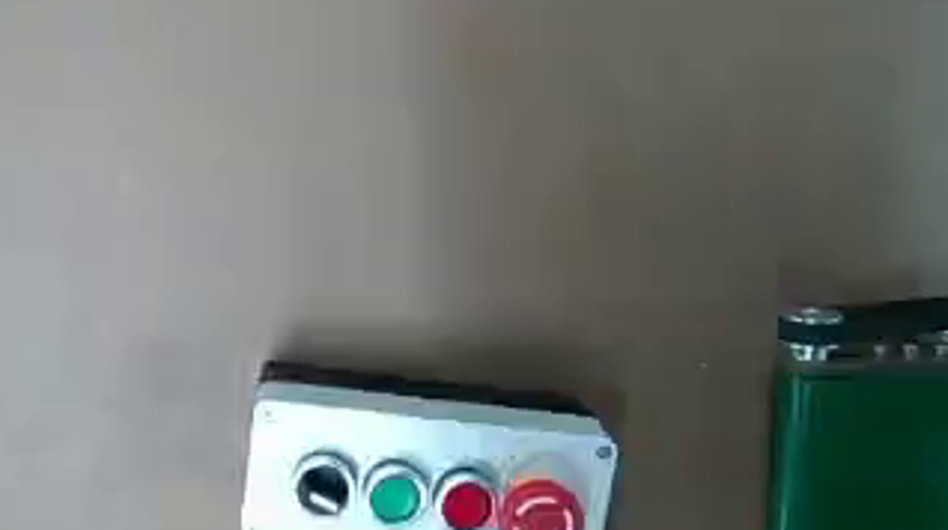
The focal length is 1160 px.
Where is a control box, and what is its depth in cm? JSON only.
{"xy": [377, 465], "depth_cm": 53.5}
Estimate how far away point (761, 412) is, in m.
0.60
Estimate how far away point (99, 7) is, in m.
0.56
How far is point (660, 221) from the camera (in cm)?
58.5
